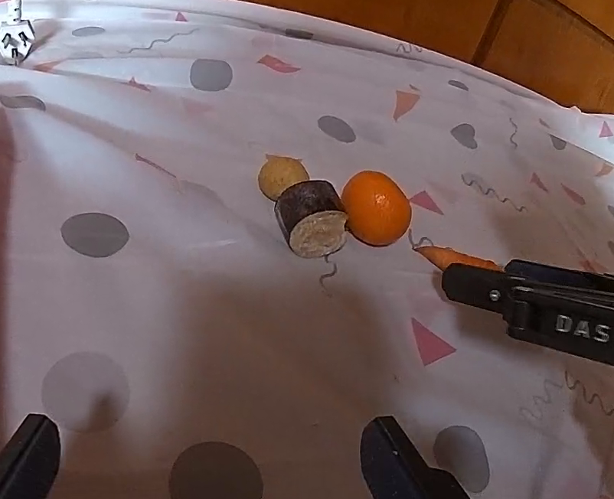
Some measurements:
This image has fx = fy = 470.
[INFO] sensor-to-point <584, 84> distance: 595 mm
[INFO] distance from camera to point <309, 64>: 404 mm
[INFO] point <315, 458> z-depth: 152 mm
[INFO] point <275, 70> ↔ point <309, 64> distance: 81 mm
[INFO] point <97, 292> z-depth: 169 mm
